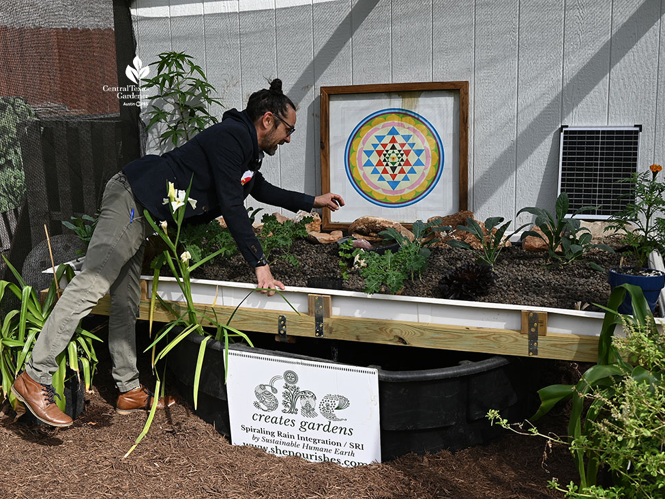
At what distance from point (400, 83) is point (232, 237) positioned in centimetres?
144

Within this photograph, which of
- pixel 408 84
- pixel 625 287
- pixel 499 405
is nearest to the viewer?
pixel 625 287

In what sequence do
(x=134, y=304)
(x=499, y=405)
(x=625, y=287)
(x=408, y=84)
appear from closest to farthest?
1. (x=625, y=287)
2. (x=499, y=405)
3. (x=134, y=304)
4. (x=408, y=84)

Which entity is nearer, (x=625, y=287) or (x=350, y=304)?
(x=625, y=287)

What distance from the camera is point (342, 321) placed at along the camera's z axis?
2.83 m

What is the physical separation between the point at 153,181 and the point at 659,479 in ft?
7.46

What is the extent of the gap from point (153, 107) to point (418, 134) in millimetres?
1802

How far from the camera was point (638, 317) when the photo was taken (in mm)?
2159

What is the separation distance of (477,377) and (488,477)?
0.39m

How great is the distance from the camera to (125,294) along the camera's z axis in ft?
10.2

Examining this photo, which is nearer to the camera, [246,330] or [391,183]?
[246,330]

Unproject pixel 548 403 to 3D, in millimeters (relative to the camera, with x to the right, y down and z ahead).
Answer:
(723, 513, 2104)

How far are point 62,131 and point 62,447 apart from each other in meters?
1.76

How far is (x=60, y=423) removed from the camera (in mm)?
2773

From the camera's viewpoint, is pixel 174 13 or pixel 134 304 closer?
pixel 134 304

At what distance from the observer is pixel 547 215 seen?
320 centimetres

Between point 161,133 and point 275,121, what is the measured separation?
5.95 feet

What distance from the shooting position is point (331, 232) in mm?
4090

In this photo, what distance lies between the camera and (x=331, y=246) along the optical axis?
12.1 feet

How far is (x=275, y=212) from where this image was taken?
4259mm

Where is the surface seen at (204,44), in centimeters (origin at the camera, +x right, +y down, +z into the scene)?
(-86, -138, 423)

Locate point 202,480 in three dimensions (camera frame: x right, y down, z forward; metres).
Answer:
(-0.53, 0.95, 2.59)

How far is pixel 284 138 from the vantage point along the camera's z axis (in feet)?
9.86
